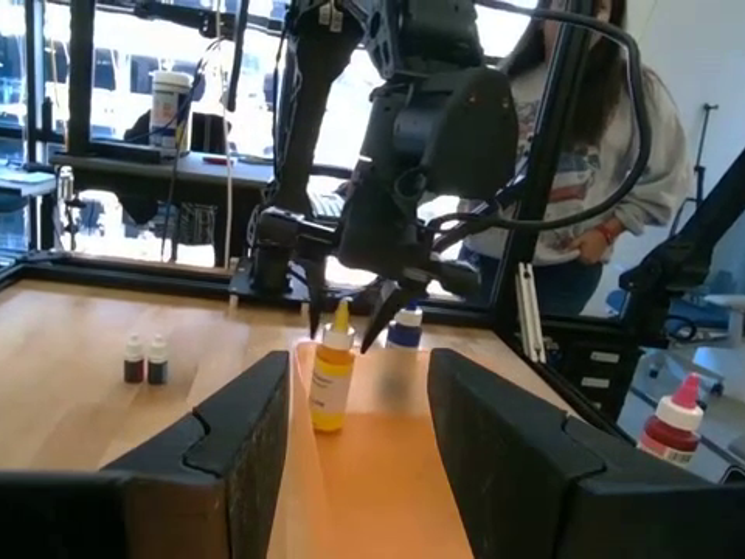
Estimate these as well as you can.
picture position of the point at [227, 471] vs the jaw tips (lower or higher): Lower.
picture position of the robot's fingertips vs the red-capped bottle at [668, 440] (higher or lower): Higher.
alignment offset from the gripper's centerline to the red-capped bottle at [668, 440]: 26.8 centimeters right / 18.5 centimeters down.
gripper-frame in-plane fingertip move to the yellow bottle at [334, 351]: 1.6 centimeters right / 14.4 centimeters down.
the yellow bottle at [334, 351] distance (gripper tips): 32.3 centimeters.
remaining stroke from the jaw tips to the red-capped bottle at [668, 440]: 22.1 centimeters.
